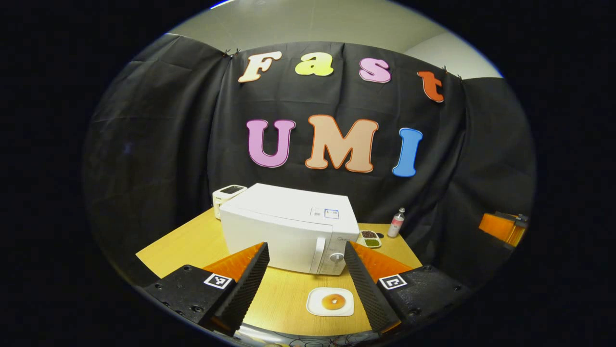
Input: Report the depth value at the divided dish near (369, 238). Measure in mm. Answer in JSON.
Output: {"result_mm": 637}
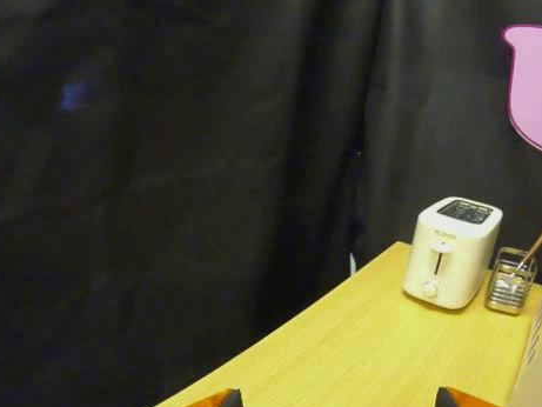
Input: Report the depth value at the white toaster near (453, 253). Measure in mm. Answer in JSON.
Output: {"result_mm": 522}
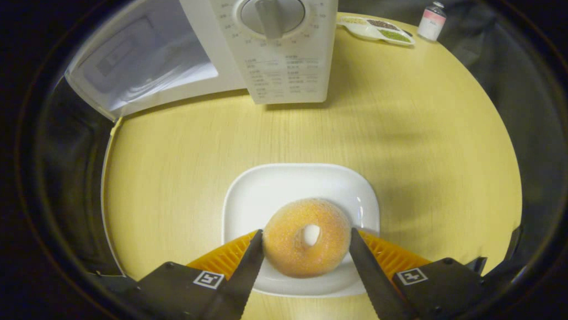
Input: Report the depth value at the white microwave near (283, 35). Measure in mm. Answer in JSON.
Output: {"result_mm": 100}
